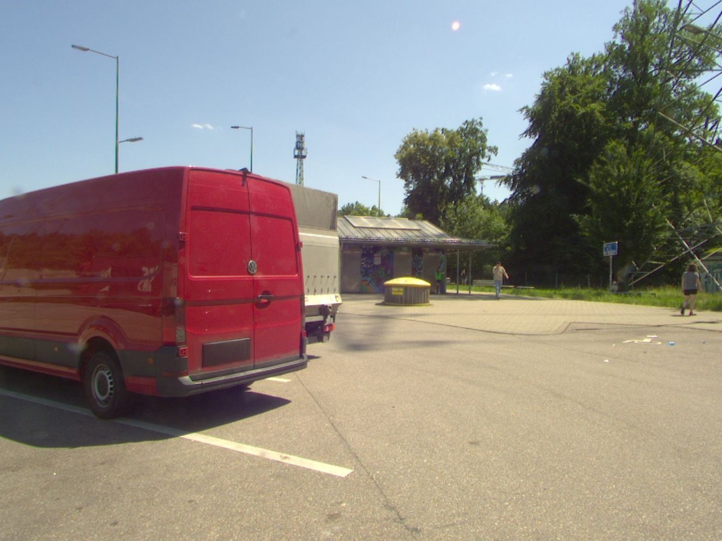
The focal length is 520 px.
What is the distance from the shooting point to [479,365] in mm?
8685

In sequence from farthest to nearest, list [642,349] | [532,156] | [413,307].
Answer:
[532,156] → [413,307] → [642,349]

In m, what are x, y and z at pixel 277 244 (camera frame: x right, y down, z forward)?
(-0.94, -0.28, 5.84)

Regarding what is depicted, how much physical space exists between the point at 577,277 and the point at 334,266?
152 ft

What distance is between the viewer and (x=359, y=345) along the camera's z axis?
35.7 feet

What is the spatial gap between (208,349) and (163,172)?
1.73 metres

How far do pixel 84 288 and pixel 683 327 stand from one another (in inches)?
586

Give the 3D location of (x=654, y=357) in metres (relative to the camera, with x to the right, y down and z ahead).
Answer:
(5.20, 1.48, 9.54)

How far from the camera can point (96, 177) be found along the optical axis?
5.68 meters

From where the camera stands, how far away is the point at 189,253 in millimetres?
4883

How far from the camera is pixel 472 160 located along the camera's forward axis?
209 ft

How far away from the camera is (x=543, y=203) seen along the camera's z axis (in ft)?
165

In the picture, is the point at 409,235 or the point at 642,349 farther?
the point at 409,235

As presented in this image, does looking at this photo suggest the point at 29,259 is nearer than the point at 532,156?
Yes

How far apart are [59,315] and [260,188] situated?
2699 millimetres

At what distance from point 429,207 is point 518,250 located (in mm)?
14452

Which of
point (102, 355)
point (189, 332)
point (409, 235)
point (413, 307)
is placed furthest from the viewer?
point (409, 235)

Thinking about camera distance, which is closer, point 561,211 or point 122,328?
point 122,328

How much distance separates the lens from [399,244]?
27.9 metres

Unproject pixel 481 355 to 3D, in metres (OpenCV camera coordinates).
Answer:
(2.21, 1.51, 9.76)

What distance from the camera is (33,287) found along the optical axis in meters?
6.23

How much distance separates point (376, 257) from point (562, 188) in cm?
2958

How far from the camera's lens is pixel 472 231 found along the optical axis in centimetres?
4840
